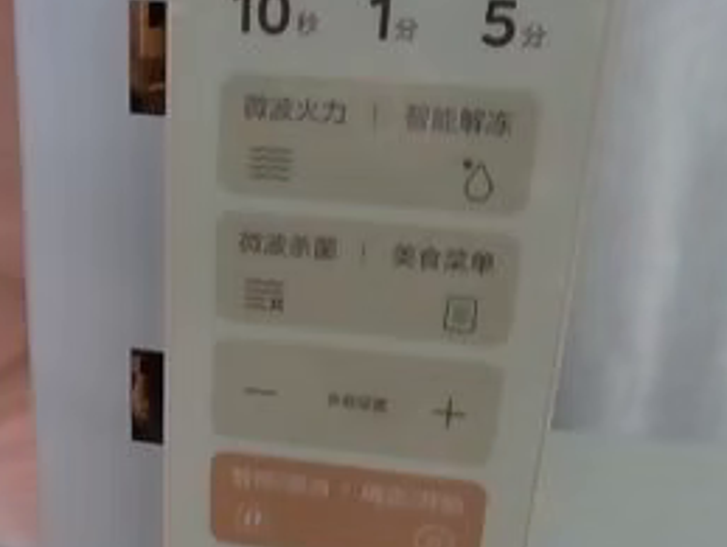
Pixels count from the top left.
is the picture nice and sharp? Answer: no, it's rather blurry and a bit dim.
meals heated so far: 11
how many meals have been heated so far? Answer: 11 meals have been heated so far.
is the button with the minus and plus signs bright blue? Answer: no, it's a greyish beige
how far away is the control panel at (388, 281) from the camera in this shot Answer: 21.8cm.
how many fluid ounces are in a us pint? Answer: there are 16 fluid ounces in a us pint.
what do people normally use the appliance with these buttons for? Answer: it looks like a microwave, which is normally used for heating or defrosting food.
